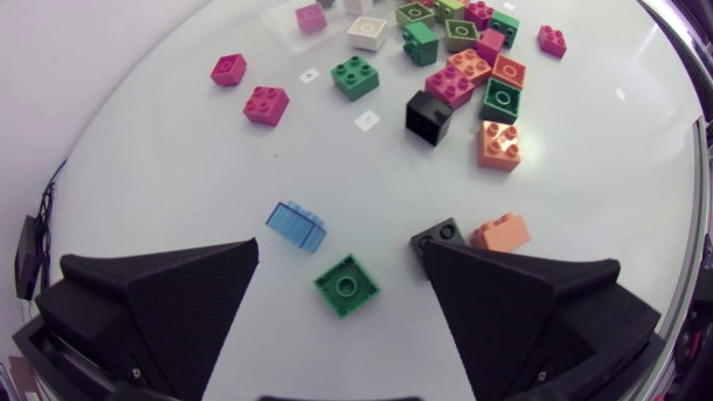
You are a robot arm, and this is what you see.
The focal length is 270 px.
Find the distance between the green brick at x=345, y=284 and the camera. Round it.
0.17m
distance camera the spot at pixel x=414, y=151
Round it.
0.21m
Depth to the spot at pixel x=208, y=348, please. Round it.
0.06m
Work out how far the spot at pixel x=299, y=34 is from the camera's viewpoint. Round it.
0.24m
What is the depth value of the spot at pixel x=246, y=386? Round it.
0.17m
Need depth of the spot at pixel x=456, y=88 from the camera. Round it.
0.19m
